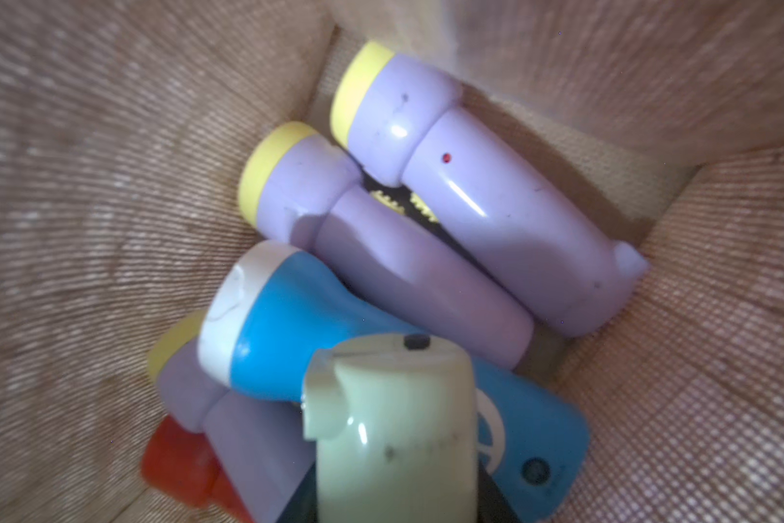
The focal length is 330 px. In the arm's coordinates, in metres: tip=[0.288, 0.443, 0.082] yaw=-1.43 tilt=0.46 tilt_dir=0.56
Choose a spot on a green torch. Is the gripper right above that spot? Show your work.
Green torch: at (392, 428)
Where the gripper would land: (398, 476)
Error right in the picture ~ 0.004 m
Error up in the picture ~ 0.026 m
Picture right, in the arm's axes = (cos(yaw), sin(yaw)) = (cos(-1.43), sin(-1.43)) = (0.140, -0.990)
Picture up, in the arm's axes = (-sin(yaw), cos(yaw)) = (0.990, 0.140)
Move = error right * picture right + error up * picture up = 0.004 * (0.140, -0.990) + 0.026 * (0.990, 0.140) = (0.026, 0.000) m
New position = tip + move = (0.288, 0.443) + (0.026, 0.000) = (0.314, 0.443) m
Length of the move = sqrt(0.026**2 + 0.000**2) = 0.026 m
Lined up (within 0.02 m)? 0.026 >= 0.02, so no
